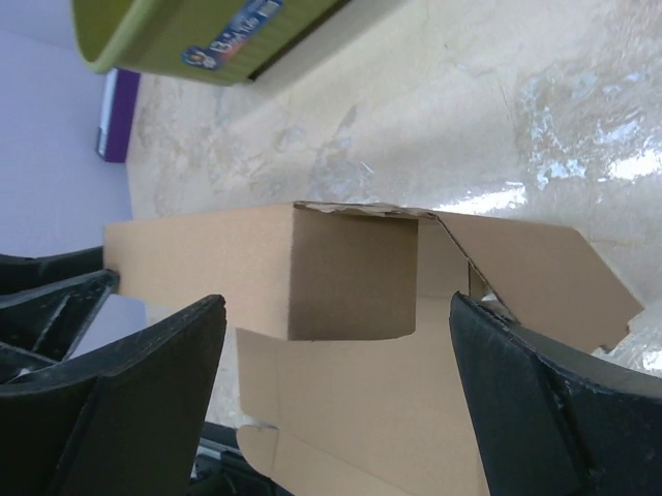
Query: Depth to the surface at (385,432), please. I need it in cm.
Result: ~37.8 centimetres
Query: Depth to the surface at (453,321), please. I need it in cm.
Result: ~14.3 centimetres
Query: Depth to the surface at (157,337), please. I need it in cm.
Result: ~10.0 centimetres
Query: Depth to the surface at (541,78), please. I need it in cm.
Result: ~26.8 centimetres
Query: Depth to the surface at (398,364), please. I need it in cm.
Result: ~36.3 centimetres
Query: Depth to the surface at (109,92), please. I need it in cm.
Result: ~70.8 centimetres
